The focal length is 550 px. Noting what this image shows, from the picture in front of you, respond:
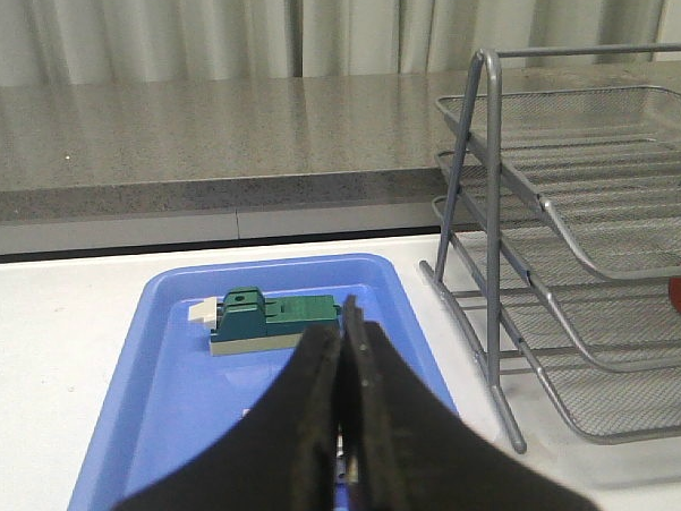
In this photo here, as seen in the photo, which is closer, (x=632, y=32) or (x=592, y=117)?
(x=592, y=117)

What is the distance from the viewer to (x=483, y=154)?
1.486ft

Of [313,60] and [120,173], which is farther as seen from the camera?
[313,60]

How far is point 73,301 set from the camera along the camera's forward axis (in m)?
0.609

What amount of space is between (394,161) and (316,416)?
636mm

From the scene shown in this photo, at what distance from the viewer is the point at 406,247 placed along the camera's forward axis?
0.697 meters

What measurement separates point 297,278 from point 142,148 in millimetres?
321

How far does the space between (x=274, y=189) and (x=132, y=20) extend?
1.978 ft

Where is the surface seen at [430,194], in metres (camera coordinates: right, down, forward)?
(0.113, -0.077, 0.698)

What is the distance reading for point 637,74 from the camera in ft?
3.475

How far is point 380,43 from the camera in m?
1.078

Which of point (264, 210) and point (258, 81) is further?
point (258, 81)

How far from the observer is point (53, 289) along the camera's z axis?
2.068ft

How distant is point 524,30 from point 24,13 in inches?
38.16

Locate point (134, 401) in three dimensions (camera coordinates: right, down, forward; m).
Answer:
(-0.164, 0.116, 0.449)

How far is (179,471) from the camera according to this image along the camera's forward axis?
0.065 meters

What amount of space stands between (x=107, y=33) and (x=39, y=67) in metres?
0.162

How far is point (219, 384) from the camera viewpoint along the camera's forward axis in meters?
0.485

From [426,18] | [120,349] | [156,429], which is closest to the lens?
[156,429]

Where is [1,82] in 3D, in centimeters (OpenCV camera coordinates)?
(-67.5, -34.6, 110.2)

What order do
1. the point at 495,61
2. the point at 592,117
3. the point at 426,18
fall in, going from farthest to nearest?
the point at 426,18, the point at 592,117, the point at 495,61

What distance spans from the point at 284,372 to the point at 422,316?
1.605ft

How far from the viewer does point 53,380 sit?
1.644ft
